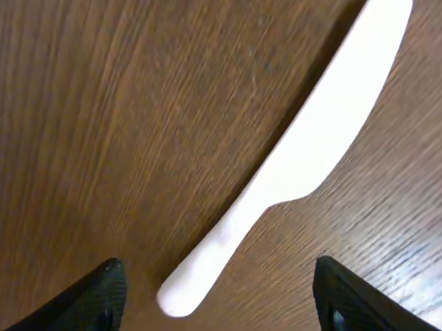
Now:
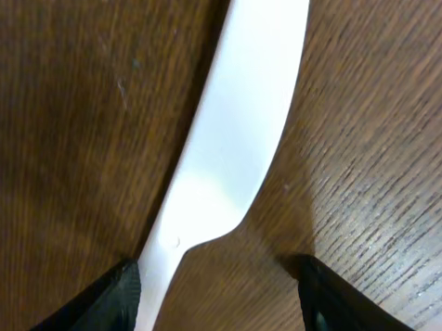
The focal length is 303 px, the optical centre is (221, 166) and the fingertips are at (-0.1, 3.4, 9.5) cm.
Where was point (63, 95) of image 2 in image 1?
[211, 82]
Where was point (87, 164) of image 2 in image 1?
[212, 133]
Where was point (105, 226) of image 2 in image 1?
[210, 182]
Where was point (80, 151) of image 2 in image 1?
[210, 123]
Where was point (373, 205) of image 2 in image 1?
[420, 192]
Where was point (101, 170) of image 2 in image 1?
[221, 138]
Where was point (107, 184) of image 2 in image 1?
[222, 149]
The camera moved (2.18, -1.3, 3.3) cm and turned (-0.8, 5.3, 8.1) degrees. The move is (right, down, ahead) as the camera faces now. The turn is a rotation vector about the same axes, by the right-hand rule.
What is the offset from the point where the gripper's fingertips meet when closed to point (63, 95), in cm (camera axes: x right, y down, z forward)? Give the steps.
Same point in image 1: (211, 82)
Lens distortion: small
Corrected for the turn = (211, 82) rotated by (0.8, -5.3, -8.1) degrees = (171, 81)
Parallax in x = 171 − 63 = 108 px
Pixels from centre = 171 − 221 = -50 px
Depth = (focal length × move right − pixels from centre × move ahead) / parallax = (303 × 2.18 − (-50) × 3.3) / 108 = (660.54 − (-165)) / 108 = 825.54 / 108 = 7.6 cm
Right of the camera = (x − centre x) × depth / focal length = (63 − 221) × 7.6 / 303 = -4.0 cm
Down from the camera = (y − centre y) × depth / focal length = (95 − 166) × 7.6 / 303 = -1.8 cm
From the fingertips = (right, down, depth) − fingertips = (-4.0, -1.8, 7.6) − (-0.1, 3.4, 9.5) = (-3.9, -5.2, -1.9) cm
Between the fingers? no
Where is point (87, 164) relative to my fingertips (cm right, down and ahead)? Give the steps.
Same point in image 1: (212, 133)
Lens distortion: small
Corrected for the turn = (212, 133) rotated by (0.8, -5.3, -8.1) degrees = (179, 132)
Parallax in x = 179 − 87 = 92 px
Pixels from centre = 179 − 221 = -42 px
Depth = (focal length × move right − pixels from centre × move ahead) / parallax = (303 × 2.18 − (-42) × 3.3) / 92 = (660.54 − (-138.6)) / 92 = 799.14 / 92 = 8.7 cm
Right of the camera = (x − centre x) × depth / focal length = (87 − 221) × 8.7 / 303 = -3.8 cm
Down from the camera = (y − centre y) × depth / focal length = (164 − 166) × 8.7 / 303 = -0.1 cm
From the fingertips = (right, down, depth) − fingertips = (-3.8, -0.1, 8.7) − (-0.1, 3.4, 9.5) = (-3.7, -3.5, -0.8) cm
Between the fingers? no
